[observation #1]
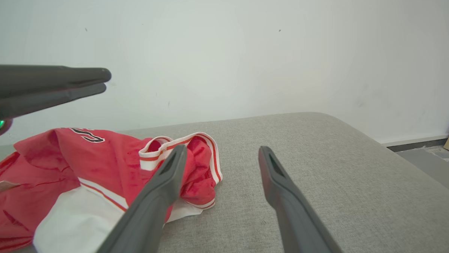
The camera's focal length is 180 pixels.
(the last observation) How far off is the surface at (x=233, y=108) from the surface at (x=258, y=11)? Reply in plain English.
Around 30 cm.
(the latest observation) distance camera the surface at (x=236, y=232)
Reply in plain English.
Looks like 19 cm.
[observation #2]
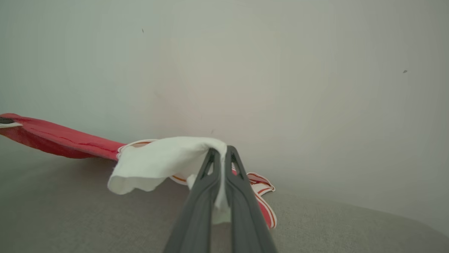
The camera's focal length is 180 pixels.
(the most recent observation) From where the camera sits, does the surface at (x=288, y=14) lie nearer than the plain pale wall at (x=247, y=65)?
Yes.
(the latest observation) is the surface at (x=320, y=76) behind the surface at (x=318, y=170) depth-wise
No.
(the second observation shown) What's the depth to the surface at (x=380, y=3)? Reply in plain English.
Maybe 30 cm.
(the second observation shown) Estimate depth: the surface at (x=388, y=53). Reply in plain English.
The depth is 32 cm.
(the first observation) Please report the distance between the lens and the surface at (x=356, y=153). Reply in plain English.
Roughly 31 cm.
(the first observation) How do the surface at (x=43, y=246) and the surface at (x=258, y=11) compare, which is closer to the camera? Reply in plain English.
The surface at (x=43, y=246), I think.
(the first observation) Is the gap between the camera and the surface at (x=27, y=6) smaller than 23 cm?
No.
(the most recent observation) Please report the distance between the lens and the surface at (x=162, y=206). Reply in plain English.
Depth: 27 cm.
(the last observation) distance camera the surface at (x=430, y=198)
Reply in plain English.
Approximately 35 cm.
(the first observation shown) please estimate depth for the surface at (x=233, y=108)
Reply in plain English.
66 cm or so.
